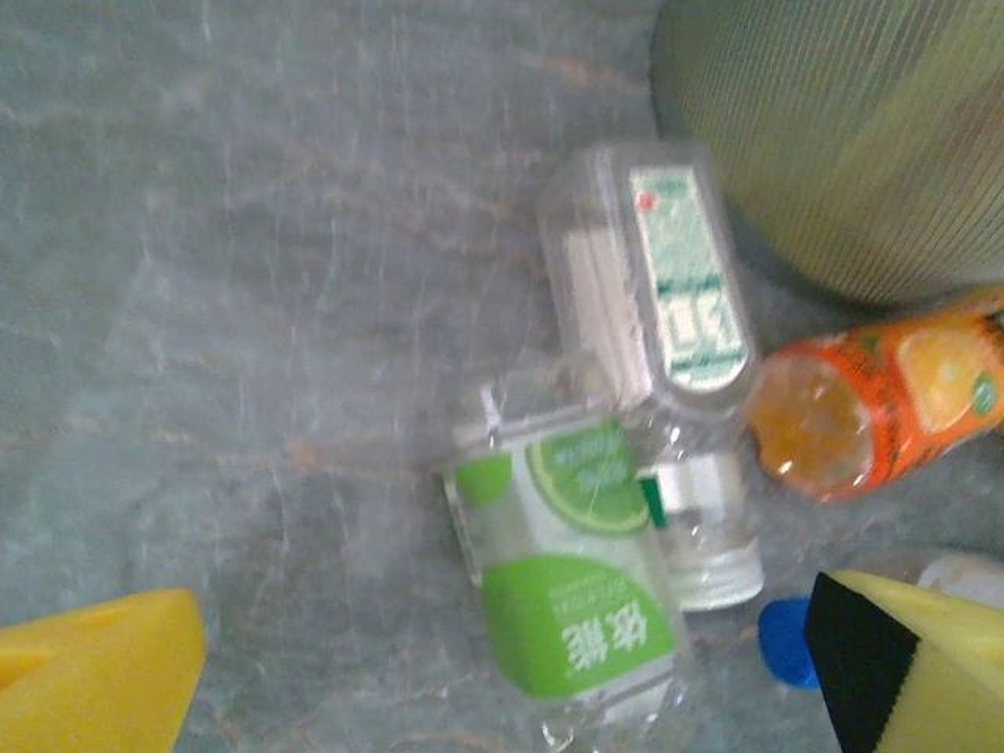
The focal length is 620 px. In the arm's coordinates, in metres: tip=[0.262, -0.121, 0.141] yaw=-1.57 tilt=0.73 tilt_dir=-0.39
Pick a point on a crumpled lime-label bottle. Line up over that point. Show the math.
Crumpled lime-label bottle: pixel (565, 589)
Where the gripper would land: (384, 553)
Offset right in the image: about 0.044 m
Offset up in the image: about -0.008 m
Image right, in the arm's axes = (cos(yaw), sin(yaw)) = (cos(-1.57), sin(-1.57)) = (0.001, -1.000)
Image up, in the arm's axes = (-sin(yaw), cos(yaw)) = (1.000, 0.001)
Move = offset right * image right + offset up * image up = 0.044 * (0.001, -1.000) + (-0.008) * (1.000, 0.001) = (-0.008, -0.044) m
New position = tip + move = (0.262, -0.121) + (-0.008, -0.044) = (0.254, -0.165) m
Length of the move = sqrt((-0.008)^2 + (-0.044)^2) = 0.045 m
Already lined up (within 0.02 m)? 0.045 >= 0.02, so no
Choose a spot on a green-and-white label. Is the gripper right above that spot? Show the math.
Green-and-white label: pixel (689, 291)
Where the gripper would land: (384, 553)
Offset right in the image: about 0.089 m
Offset up in the image: about 0.085 m
Image right, in the arm's axes = (cos(yaw), sin(yaw)) = (cos(-1.57), sin(-1.57)) = (0.001, -1.000)
Image up, in the arm's axes = (-sin(yaw), cos(yaw)) = (1.000, 0.001)
Move = offset right * image right + offset up * image up = 0.089 * (0.001, -1.000) + 0.085 * (1.000, 0.001) = (0.085, -0.089) m
New position = tip + move = (0.262, -0.121) + (0.085, -0.089) = (0.347, -0.210) m
Length of the move = sqrt(0.085^2 + (-0.089)^2) = 0.123 m
Lined up (within 0.02 m)? 0.123 >= 0.02, so no
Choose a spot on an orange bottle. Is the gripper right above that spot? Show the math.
Orange bottle: pixel (877, 400)
Where the gripper would land: (384, 553)
Offset right in the image: about 0.164 m
Offset up in the image: about 0.051 m
Image right, in the arm's axes = (cos(yaw), sin(yaw)) = (cos(-1.57), sin(-1.57)) = (0.001, -1.000)
Image up, in the arm's axes = (-sin(yaw), cos(yaw)) = (1.000, 0.001)
Move = offset right * image right + offset up * image up = 0.164 * (0.001, -1.000) + 0.051 * (1.000, 0.001) = (0.051, -0.164) m
New position = tip + move = (0.262, -0.121) + (0.051, -0.164) = (0.313, -0.285) m
Length of the move = sqrt(0.051^2 + (-0.164)^2) = 0.172 m
Lined up (within 0.02 m)? 0.172 >= 0.02, so no
